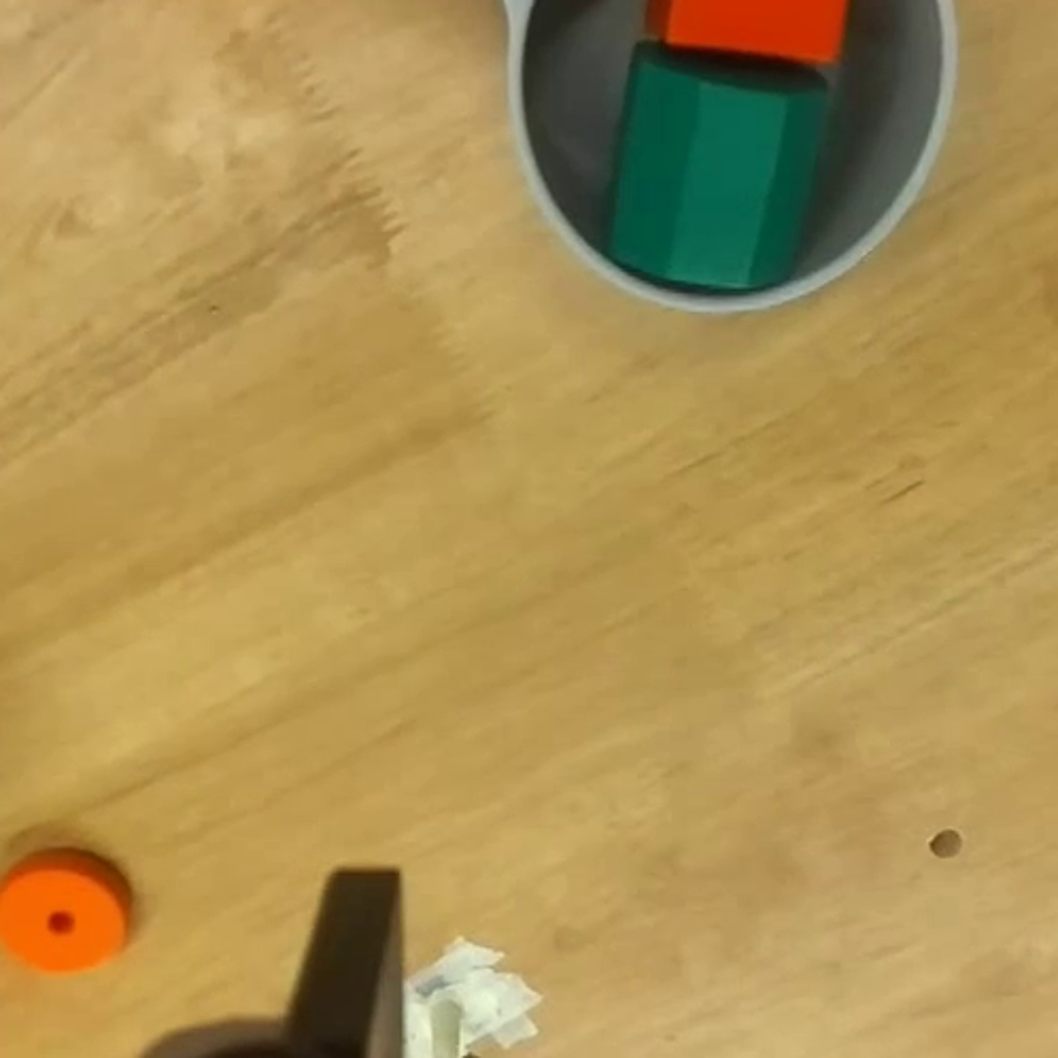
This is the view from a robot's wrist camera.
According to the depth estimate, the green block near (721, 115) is 0.29 m from the camera.
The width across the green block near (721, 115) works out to 0.04 m.
